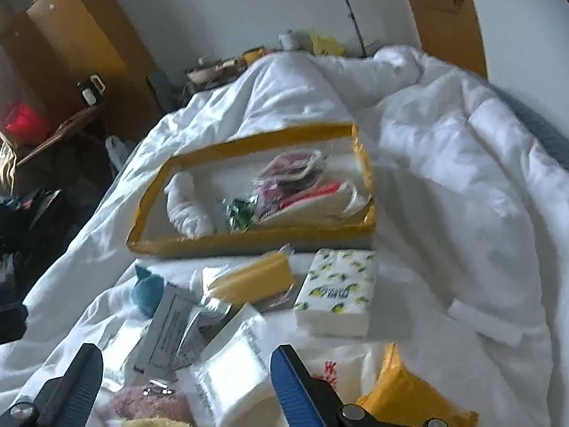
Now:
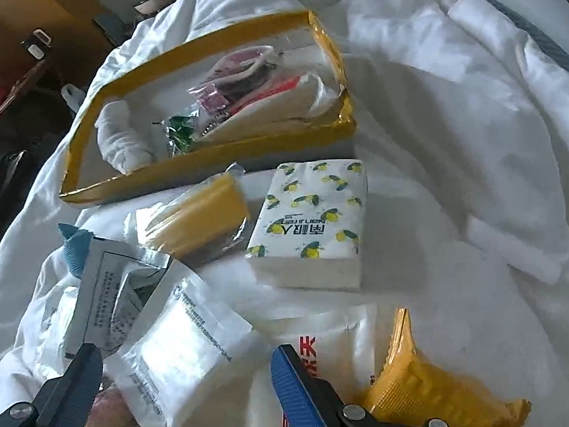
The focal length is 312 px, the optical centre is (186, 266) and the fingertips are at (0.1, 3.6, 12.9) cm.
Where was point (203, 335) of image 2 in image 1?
[257, 361]
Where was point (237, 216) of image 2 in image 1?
[286, 283]
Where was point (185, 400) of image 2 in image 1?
[234, 407]
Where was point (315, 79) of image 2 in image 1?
[351, 188]
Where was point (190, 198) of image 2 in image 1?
[250, 265]
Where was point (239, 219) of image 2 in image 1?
[287, 285]
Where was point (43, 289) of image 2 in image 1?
[93, 318]
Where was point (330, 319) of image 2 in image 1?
[347, 350]
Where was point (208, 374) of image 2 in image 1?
[255, 388]
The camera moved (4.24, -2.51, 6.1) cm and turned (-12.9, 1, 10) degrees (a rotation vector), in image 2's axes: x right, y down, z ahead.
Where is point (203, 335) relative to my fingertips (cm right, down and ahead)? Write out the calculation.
In image 1: (257, 361)
Lens distortion: small
Corrected for the turn = (257, 361) rotated by (12.9, -1, -10) degrees = (258, 276)
Shift in y = 276 - 335 = -59 px
Pixels from centre = 276 - 266 = 10 px
Depth = (focal length × move down - pixels from centre × move ahead) / shift = (312 × (-2.51) - 10 × 6.1) / (-59) = (-783.12 - 61) / (-59) = -844.12 / (-59) = 14.3 cm
Right of the camera = (x - centre x) × depth / focal length = (203 - 186) × 14.3 / 312 = 0.8 cm
Down from the camera = (y - centre y) × depth / focal length = (335 - 266) × 14.3 / 312 = 3.2 cm
From the fingertips = (right, down, depth) - fingertips = (0.8, 3.2, 14.3) - (0.1, 3.6, 12.9) = (0.7, -0.4, 1.4) cm
Is that point where the fingertips would close? maybe
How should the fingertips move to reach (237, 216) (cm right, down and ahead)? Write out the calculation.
In image 1: (286, 283)
Lens distortion: too large to triangulate
Depth ≈ 17.2 cm
Right of the camera = (x - centre x) × depth / focal length = (237 - 186) × 17.2 / 312 = 2.8 cm
Down from the camera = (y - centre y) × depth / focal length = (216 - 266) × 17.2 / 312 = -2.8 cm
From the fingertips = (right, down, depth) - fingertips = (2.8, -2.8, 17.2) - (0.1, 3.6, 12.9) = (2.7, -6.4, 4.3) cm
Is that point where the fingertips would close? no
